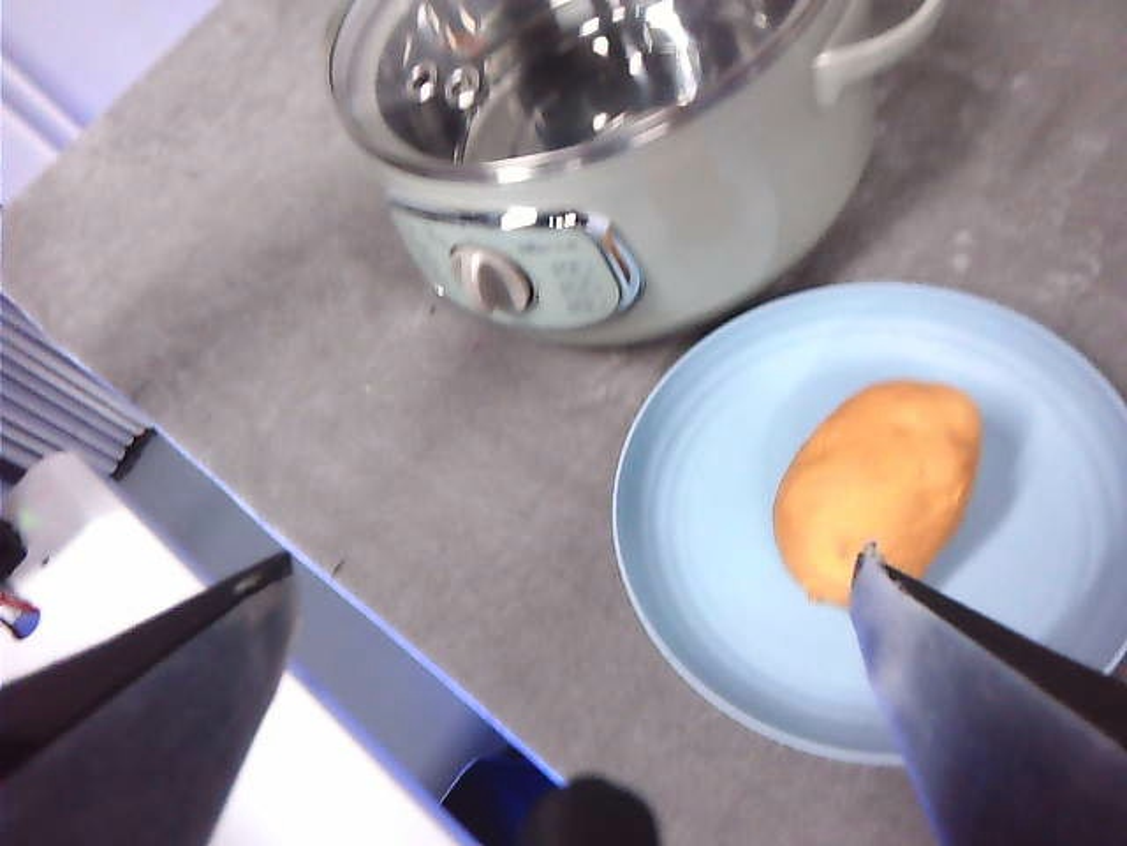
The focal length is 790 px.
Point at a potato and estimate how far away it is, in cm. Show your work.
Position in the image: (883, 474)
Edge pixels: (805, 588), (952, 388)
Size in the image = sqrt((952 - 805)**2 + (588 - 388)**2) = 248 px
Actual size ~ 9.0 cm
Depth = focal length * actual size / size in the image = 790 * 9.0 / 248 = 28.7 cm
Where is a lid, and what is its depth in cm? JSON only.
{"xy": [455, 89], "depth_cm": 41.5}
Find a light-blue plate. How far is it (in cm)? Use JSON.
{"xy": [1034, 559], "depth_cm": 29.8}
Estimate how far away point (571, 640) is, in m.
0.346
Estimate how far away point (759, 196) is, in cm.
32.3
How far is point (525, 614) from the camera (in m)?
0.359
